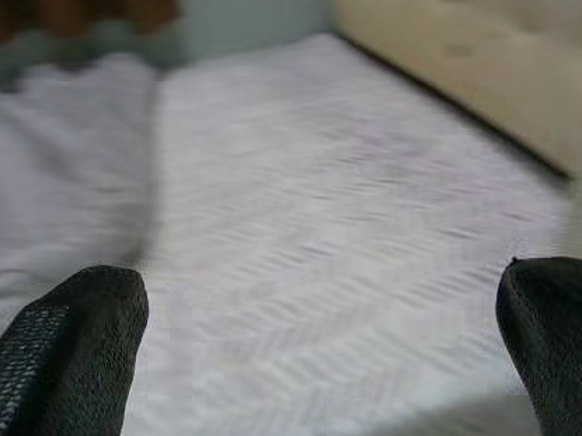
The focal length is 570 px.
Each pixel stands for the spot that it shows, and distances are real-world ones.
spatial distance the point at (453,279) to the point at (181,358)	273 mm
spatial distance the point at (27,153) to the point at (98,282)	846 mm
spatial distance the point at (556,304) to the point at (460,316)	463 mm
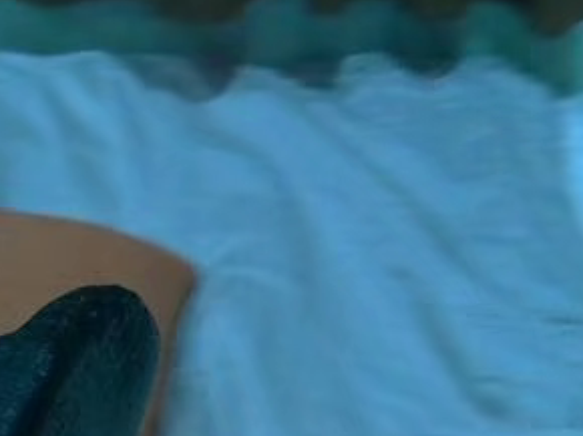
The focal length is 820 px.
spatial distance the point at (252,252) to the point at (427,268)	144 mm
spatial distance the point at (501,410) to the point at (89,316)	424 mm
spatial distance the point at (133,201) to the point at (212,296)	195 mm
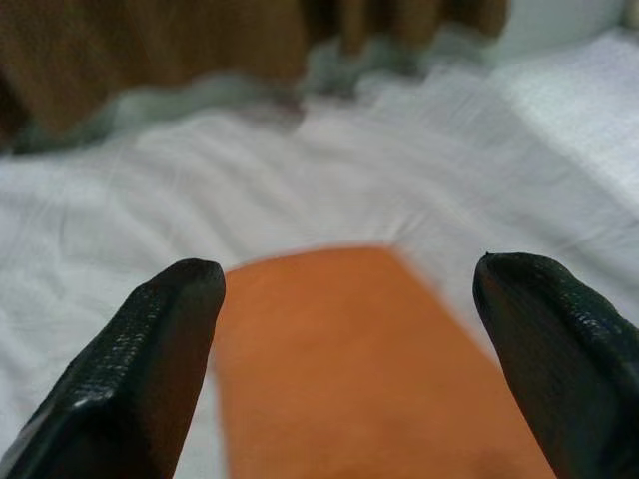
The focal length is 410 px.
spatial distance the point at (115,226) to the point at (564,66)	941 mm
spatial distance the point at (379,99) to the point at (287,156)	249 mm
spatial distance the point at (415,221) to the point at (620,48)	763 mm
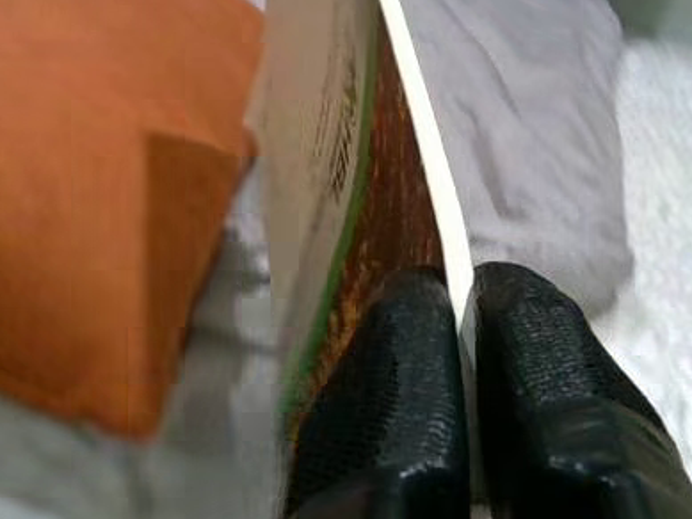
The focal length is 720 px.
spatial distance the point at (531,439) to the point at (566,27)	927 mm
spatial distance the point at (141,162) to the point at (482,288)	267 mm
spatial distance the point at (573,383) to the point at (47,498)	278 mm
